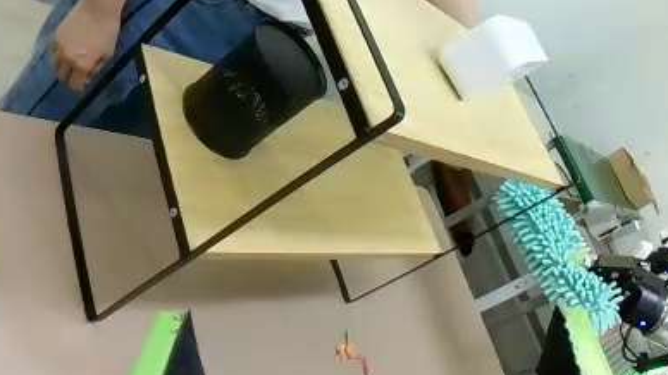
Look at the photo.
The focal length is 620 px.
Q1. The black cup located at (271, 76) width? (Unit: centimetres)
A1. The span of the black cup located at (271, 76) from edge to edge is 7.3 cm.

Q2. What does the black cup located at (271, 76) measure lengthwise? (Unit: centimetres)
A2. The longest visible dimension of the black cup located at (271, 76) is 12.1 cm.

